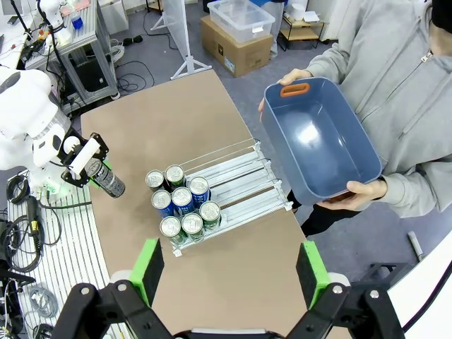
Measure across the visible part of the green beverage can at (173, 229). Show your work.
True span ≈ 4.5 cm
Endpoints: (167, 236), (180, 223)
Span in pixels = sqrt((180 - 167)^2 + (236 - 223)^2) = 18 px
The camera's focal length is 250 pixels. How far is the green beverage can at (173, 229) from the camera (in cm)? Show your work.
Depth = focal length * true span / span in pixels = 250 * 4.5 / 18 = 62.5 cm
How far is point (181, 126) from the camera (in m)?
0.90
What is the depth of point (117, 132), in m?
0.89
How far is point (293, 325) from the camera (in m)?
0.62
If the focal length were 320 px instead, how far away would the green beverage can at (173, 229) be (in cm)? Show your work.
Depth = focal length * true span / span in pixels = 320 * 4.5 / 18 = 80.0 cm
